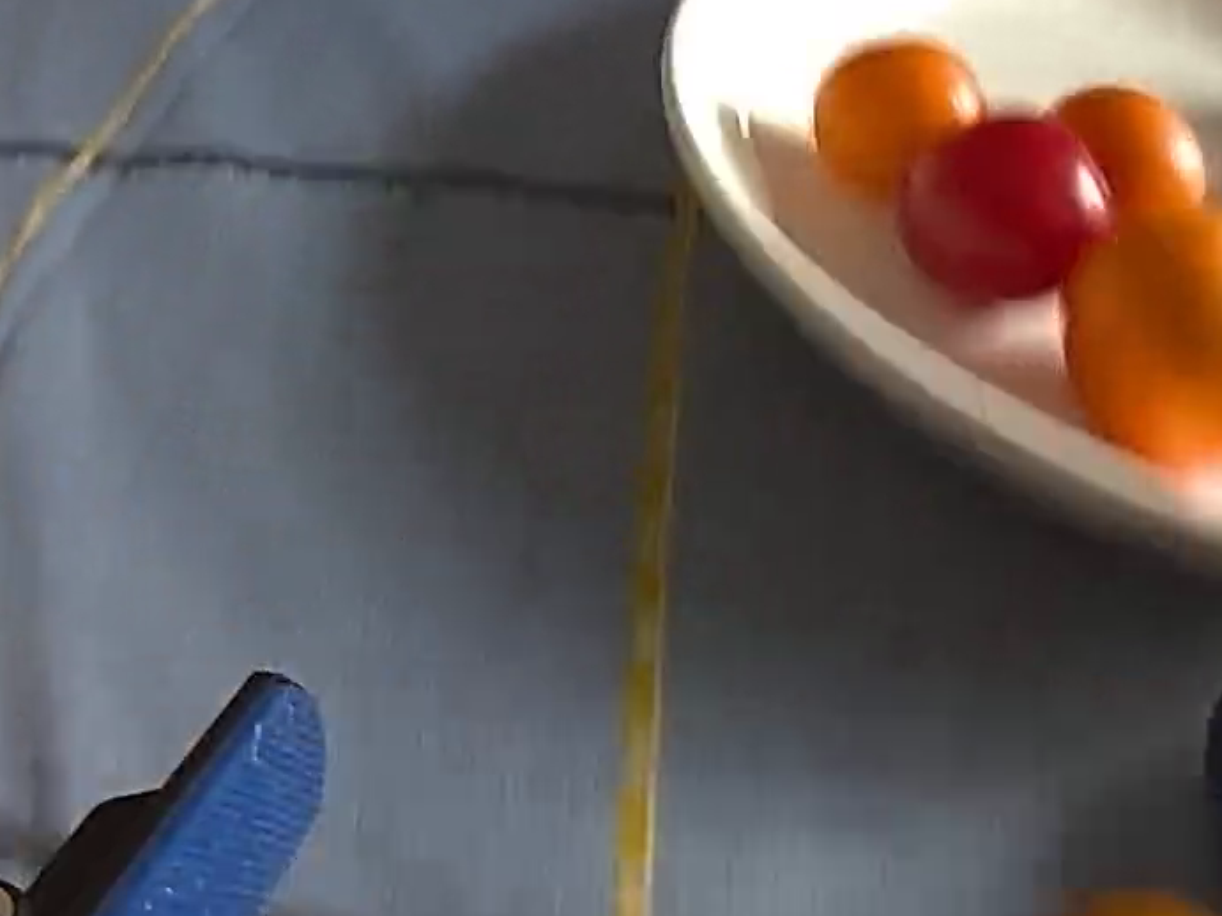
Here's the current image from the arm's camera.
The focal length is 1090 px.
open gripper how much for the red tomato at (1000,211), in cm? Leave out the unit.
3.8

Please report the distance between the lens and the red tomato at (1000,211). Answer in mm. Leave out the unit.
184

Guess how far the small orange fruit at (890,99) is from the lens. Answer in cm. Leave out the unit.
21.0

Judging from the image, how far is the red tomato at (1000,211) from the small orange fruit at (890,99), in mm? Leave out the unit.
40

